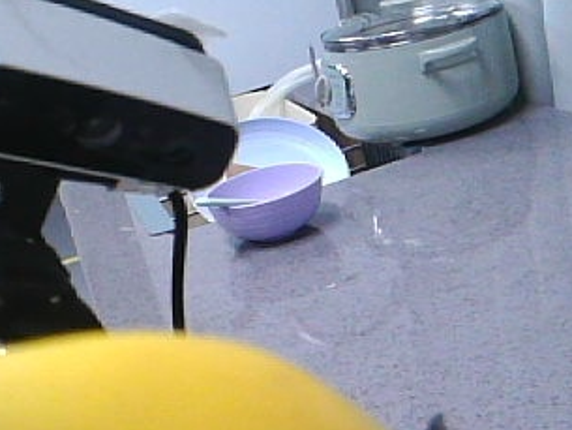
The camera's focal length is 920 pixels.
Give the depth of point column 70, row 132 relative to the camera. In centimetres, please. Approximately 18.1 centimetres.
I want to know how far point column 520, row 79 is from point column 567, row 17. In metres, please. Looks like 0.140 metres.
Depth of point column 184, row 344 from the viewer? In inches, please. 2.8 inches.
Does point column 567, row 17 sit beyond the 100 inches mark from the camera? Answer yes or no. No.
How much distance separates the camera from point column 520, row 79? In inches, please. I'd say 49.7 inches.
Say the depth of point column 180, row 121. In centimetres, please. Its depth is about 19.2 centimetres.
